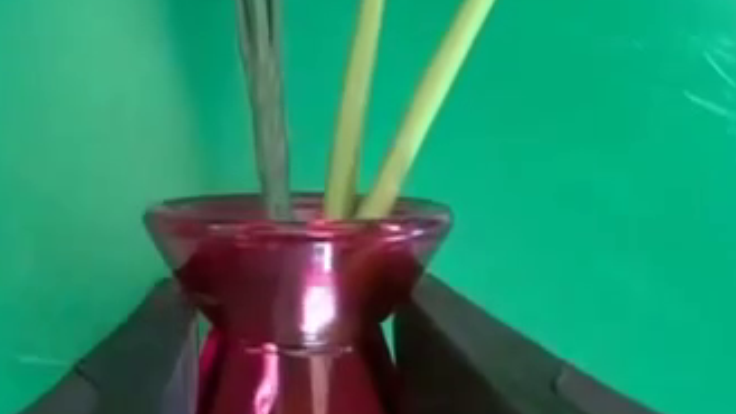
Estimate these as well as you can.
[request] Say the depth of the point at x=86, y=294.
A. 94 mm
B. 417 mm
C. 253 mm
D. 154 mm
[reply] D. 154 mm
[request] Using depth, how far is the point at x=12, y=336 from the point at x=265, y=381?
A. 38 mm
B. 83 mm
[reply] B. 83 mm
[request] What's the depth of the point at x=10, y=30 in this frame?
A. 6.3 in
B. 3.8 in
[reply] A. 6.3 in
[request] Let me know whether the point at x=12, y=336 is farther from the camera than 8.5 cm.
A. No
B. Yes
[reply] B. Yes
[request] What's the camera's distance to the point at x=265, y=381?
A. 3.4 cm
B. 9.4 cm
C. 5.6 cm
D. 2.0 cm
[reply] B. 9.4 cm
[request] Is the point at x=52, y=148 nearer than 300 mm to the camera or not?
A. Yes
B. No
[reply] A. Yes
